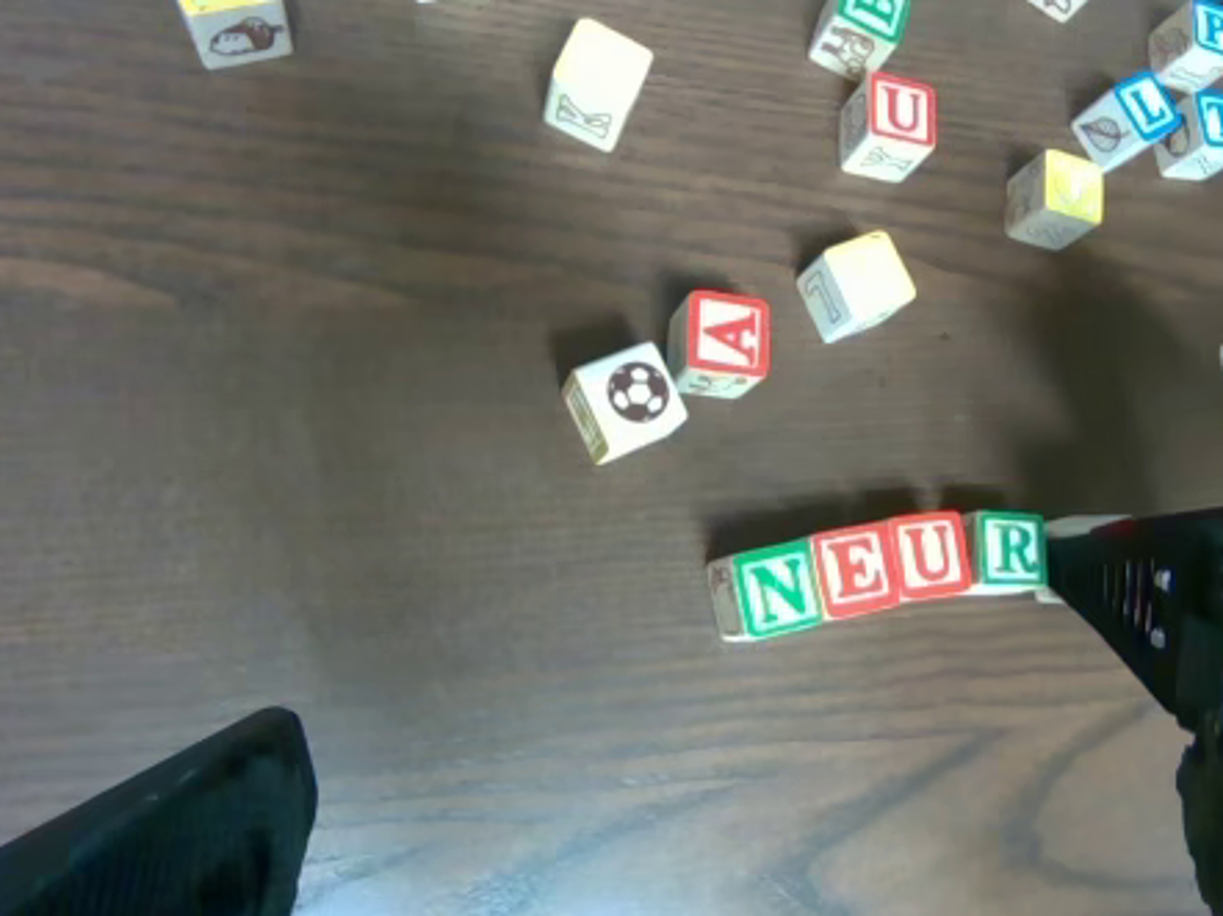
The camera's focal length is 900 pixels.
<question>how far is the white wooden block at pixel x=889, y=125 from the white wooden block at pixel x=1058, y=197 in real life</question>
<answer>Roughly 82 millimetres.</answer>
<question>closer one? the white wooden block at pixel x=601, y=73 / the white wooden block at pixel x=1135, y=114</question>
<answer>The white wooden block at pixel x=601, y=73.</answer>
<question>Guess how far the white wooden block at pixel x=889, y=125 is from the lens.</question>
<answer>Roughly 363 millimetres.</answer>
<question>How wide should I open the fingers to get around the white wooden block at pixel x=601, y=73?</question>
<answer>Roughly 31 millimetres.</answer>
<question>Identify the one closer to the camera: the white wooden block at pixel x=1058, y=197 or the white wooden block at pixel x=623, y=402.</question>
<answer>The white wooden block at pixel x=623, y=402.</answer>
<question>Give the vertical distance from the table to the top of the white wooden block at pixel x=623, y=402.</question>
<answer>Roughly 30 millimetres.</answer>
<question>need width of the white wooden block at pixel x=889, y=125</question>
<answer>Roughly 40 millimetres.</answer>
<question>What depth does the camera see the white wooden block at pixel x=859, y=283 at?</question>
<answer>Roughly 341 millimetres.</answer>
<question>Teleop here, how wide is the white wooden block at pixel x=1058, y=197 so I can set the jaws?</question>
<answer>Roughly 40 millimetres.</answer>
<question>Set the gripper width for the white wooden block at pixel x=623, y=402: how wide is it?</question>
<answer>Roughly 36 millimetres.</answer>
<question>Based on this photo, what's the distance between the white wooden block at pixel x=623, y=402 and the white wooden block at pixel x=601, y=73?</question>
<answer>Roughly 124 millimetres.</answer>
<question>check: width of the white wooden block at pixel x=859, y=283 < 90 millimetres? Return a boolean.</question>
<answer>True</answer>
